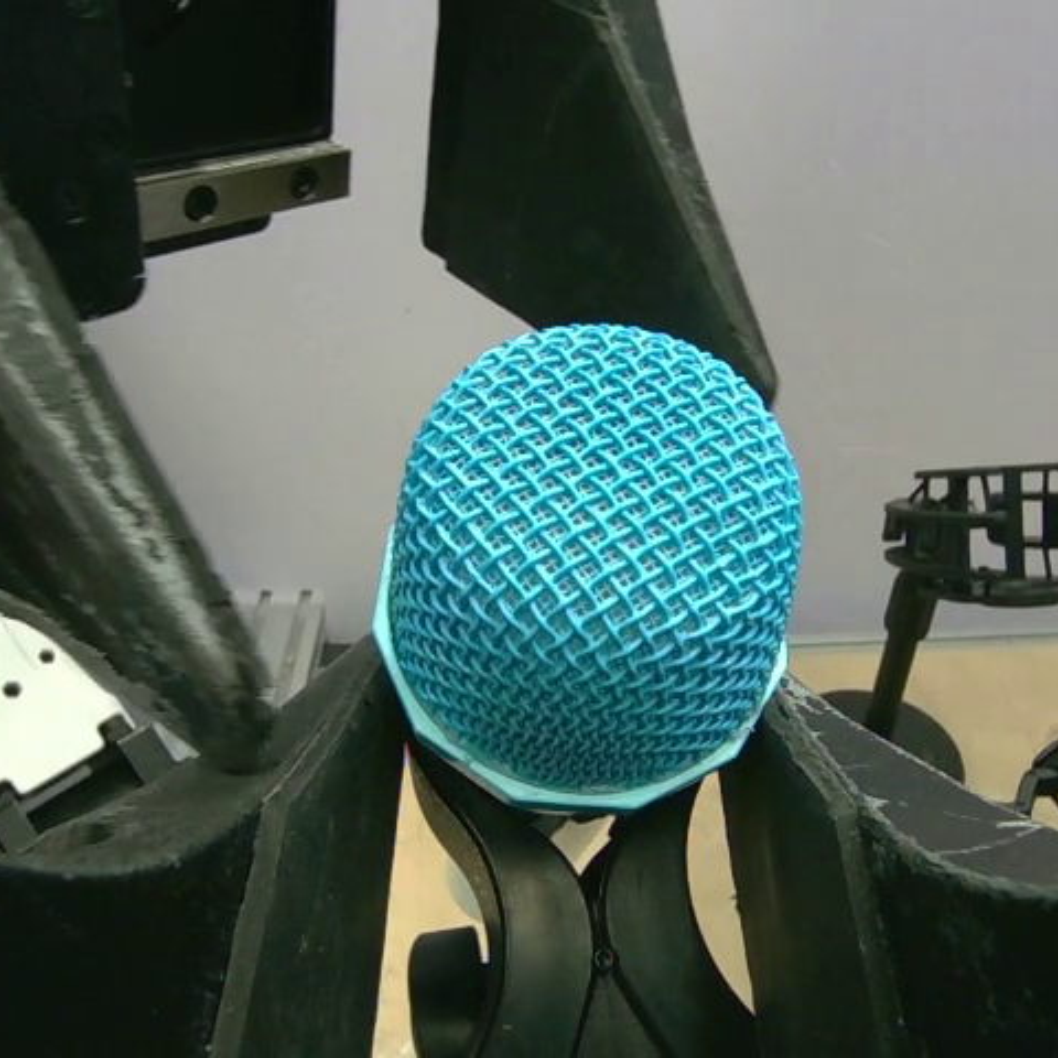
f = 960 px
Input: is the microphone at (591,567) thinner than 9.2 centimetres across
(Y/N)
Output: Y
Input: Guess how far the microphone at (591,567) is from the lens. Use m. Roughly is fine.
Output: Approximately 0.09 metres.
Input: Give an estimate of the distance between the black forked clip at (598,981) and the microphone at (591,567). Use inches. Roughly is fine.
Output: I'd say 2 inches.
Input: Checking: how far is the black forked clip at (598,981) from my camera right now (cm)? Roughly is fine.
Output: Somewhere near 11 centimetres.
